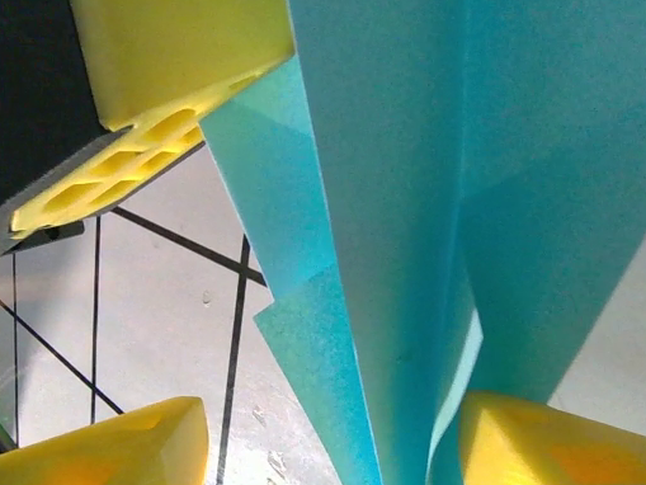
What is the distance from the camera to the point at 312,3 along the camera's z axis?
0.261 ft

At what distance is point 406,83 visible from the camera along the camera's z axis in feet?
0.291

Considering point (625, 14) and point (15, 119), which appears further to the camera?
point (625, 14)

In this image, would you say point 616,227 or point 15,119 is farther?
point 616,227

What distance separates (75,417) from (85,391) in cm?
2.5

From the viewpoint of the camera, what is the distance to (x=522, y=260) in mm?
113

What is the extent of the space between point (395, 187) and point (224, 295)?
0.110 meters

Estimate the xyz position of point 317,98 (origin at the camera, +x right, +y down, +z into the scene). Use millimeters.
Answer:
(-1, -24, 82)

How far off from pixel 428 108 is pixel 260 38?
3.3cm

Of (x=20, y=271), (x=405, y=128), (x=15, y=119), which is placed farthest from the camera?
(x=20, y=271)

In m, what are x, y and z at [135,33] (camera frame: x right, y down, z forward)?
(-0.027, -0.030, 0.070)

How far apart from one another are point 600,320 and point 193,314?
0.143 meters

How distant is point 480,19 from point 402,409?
0.267 feet

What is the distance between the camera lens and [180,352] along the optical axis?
0.675 feet

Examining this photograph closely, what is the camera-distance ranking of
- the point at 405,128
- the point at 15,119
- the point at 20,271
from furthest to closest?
the point at 20,271
the point at 405,128
the point at 15,119

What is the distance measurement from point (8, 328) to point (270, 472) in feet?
0.792

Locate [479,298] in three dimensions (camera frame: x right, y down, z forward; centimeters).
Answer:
(3.7, 1.3, 11.8)

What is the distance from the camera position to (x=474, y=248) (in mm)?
116

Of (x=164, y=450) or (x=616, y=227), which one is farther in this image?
(x=616, y=227)

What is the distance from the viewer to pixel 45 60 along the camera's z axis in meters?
0.068

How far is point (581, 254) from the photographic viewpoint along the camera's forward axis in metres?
0.107

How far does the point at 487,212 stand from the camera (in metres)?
0.113

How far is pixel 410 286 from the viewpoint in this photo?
95 millimetres
